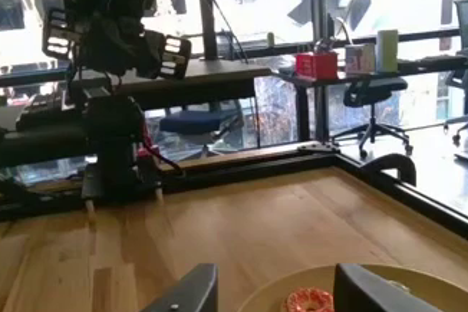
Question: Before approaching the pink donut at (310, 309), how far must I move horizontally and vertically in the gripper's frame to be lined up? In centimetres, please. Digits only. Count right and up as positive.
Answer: [5.0, -15.8]

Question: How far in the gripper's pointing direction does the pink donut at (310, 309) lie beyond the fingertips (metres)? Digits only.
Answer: 0.226

